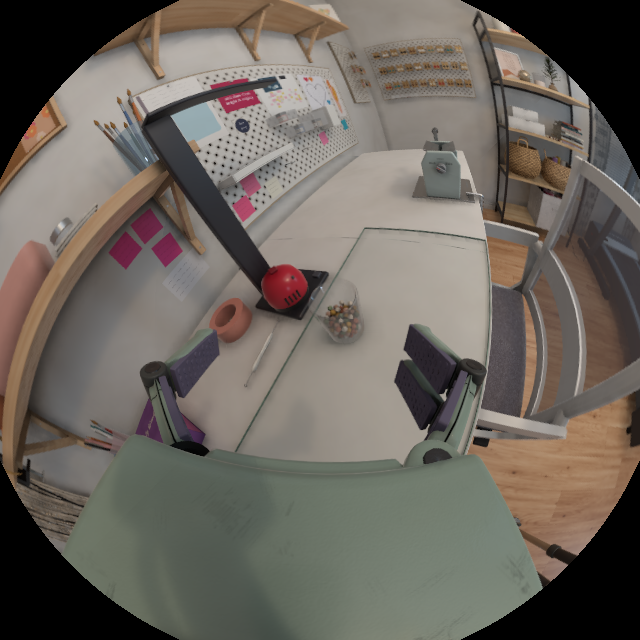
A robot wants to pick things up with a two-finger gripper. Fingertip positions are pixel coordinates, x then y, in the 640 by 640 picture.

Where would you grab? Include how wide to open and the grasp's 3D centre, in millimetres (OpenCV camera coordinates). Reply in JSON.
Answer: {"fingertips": [[252, 351], [272, 357]], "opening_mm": 52, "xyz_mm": [-104, 62, 364]}

